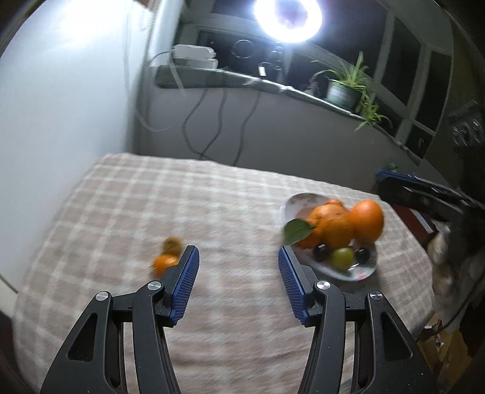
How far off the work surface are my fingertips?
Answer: 0.08 m.
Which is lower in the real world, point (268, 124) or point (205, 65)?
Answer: Point (268, 124).
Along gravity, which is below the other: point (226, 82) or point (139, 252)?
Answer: Point (139, 252).
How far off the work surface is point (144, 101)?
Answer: 0.07 m.
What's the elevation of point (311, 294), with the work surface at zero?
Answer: 0.12 m.
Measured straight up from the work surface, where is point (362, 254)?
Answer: 0.03 m.
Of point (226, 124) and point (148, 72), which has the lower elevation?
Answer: Point (226, 124).
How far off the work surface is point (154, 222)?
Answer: 0.00 m.
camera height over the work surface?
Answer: 0.19 m.
